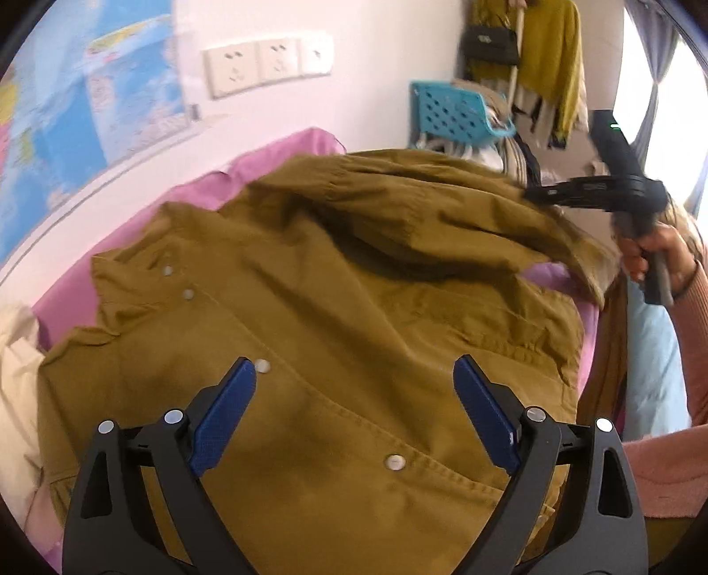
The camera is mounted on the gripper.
Camera-to-spot at (308, 489) range, in cm? -> 14.6 cm
Am I right that the spot at (393, 71) is closer to the camera than the spot at (243, 97), or not? Write 1 for yes and 0 for no. -> 0
If I'm looking through this camera, how far away is the spot at (305, 387), in cm? -> 20.1 cm
Estimate, in the real 3D scene, the distance from the spot at (536, 214) to the spot at (243, 97). (Unit: cm) -> 45.8 cm
What is the depth value of the spot at (376, 269), in cm? -> 29.1 cm
Depth comparison between the spot at (542, 391) and the spot at (536, 214): which is farther? -> The spot at (536, 214)
how far between the spot at (376, 269) and the spot at (393, 71)
(Unit: cm) -> 63.8 cm
